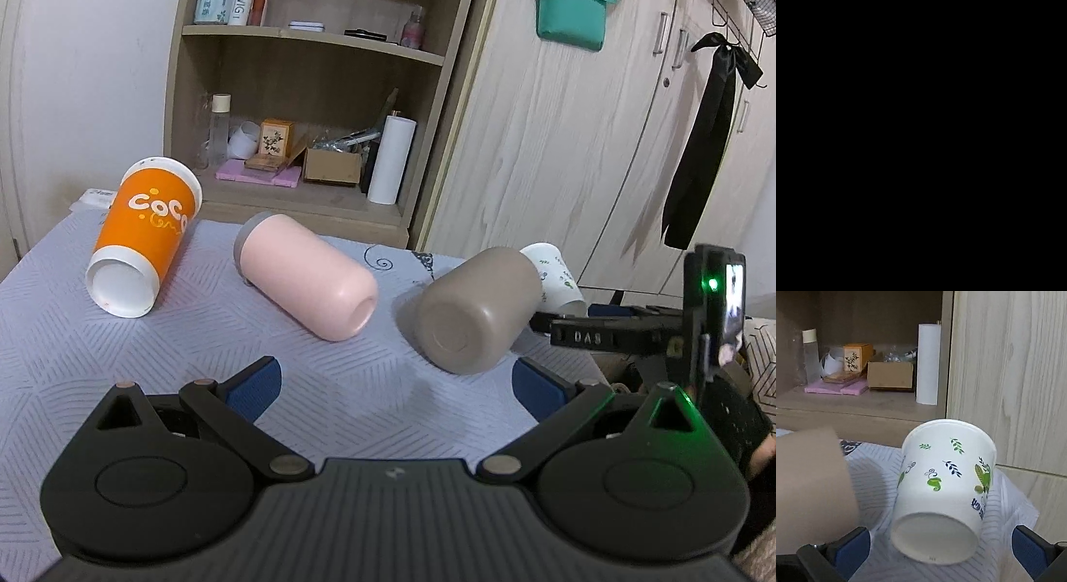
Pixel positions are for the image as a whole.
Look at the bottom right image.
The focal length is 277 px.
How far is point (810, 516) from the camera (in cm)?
12.2
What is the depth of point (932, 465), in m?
0.157
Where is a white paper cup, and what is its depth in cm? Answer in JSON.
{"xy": [946, 494], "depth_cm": 14.4}
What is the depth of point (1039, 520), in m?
0.538
